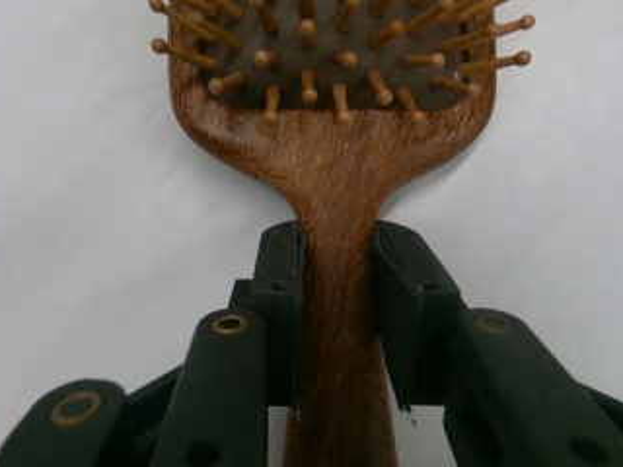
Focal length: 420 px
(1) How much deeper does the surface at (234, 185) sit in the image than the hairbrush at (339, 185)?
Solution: 2.4 cm.
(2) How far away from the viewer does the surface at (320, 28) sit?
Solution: 8.9 cm.
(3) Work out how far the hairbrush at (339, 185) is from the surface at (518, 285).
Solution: 5.9 cm.
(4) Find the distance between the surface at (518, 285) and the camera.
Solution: 11.4 cm.
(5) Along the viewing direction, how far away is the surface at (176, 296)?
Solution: 11.1 cm.
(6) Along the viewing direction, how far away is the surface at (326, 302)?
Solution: 8.9 cm.
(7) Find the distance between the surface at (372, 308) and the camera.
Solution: 8.9 cm.
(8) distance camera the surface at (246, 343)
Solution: 6.3 cm.
